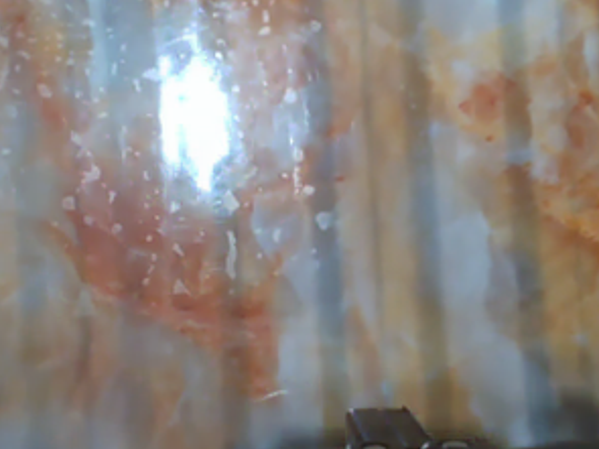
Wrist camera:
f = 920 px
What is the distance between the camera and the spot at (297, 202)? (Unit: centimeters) 42.1 centimeters.
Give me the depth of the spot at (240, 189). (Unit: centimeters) 42.0 centimeters.
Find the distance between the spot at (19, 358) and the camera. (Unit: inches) 16.1 inches.
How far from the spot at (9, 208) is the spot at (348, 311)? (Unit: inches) 6.4 inches.
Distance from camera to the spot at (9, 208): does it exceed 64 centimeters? No.
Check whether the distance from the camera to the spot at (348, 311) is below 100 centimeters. Yes.
